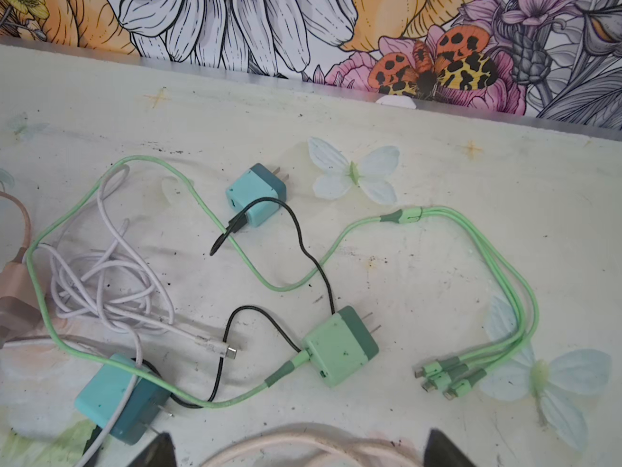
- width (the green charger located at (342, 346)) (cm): 4.7
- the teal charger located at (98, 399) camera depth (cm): 21.2
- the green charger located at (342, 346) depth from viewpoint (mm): 234
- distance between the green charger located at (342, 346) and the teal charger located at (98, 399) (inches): 6.6
